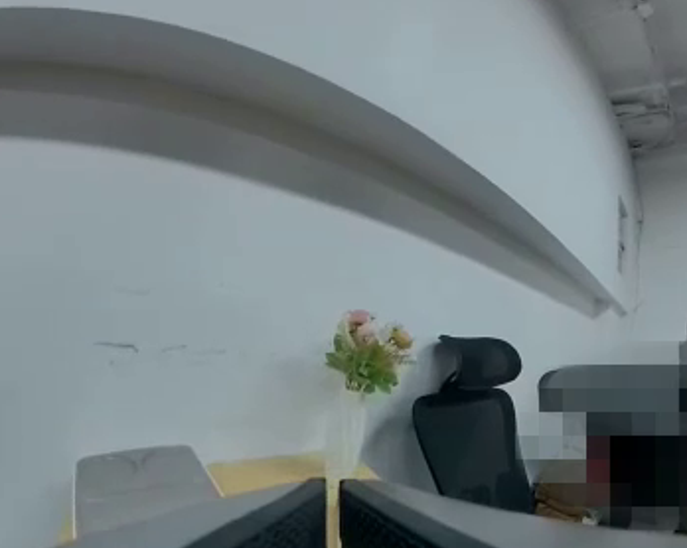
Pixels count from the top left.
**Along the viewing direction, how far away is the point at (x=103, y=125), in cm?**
44.2

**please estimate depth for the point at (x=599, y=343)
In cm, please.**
204.5

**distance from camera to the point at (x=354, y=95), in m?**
0.529

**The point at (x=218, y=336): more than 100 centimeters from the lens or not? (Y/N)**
N

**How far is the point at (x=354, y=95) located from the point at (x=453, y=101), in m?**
0.293

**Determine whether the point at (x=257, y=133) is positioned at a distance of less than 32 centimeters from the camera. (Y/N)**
N

